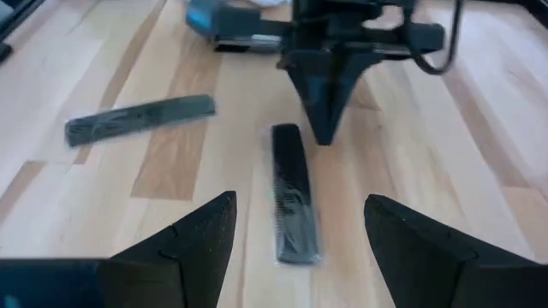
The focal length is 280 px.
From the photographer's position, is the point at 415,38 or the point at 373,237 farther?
the point at 415,38

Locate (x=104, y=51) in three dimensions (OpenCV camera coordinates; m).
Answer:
(-0.187, -0.114, 0.304)

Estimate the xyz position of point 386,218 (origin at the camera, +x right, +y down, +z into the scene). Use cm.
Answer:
(3.5, 2.0, 8.7)

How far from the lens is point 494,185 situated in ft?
0.810

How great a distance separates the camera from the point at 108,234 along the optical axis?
0.623 ft

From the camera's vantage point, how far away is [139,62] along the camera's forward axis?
29.9 cm

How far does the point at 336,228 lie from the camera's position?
209mm

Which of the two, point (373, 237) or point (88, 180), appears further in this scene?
point (88, 180)

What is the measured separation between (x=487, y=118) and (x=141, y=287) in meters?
0.365

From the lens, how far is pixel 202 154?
23.6cm

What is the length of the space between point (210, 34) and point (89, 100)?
153 millimetres

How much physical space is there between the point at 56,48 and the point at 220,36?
0.234 metres

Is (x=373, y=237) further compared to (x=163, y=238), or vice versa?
(x=373, y=237)

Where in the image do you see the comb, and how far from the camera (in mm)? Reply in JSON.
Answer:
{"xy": [294, 192], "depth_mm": 220}

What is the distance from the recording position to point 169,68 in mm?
298

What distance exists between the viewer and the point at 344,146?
0.257 m

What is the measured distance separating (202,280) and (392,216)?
0.187 ft

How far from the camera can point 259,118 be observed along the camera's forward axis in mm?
267
